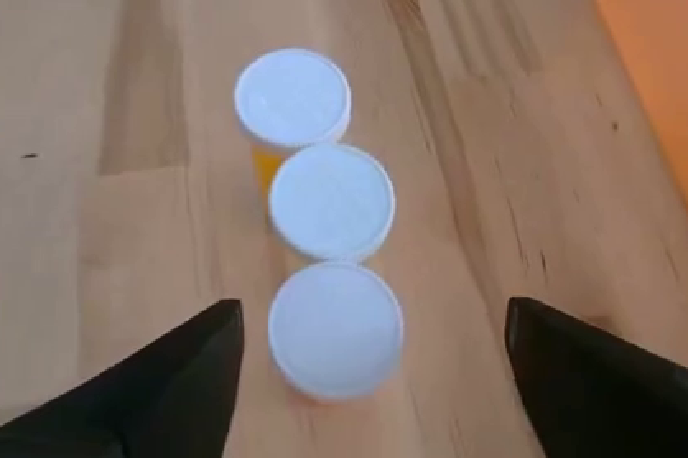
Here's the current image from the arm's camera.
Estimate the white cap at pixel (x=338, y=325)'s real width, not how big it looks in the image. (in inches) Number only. 1.0
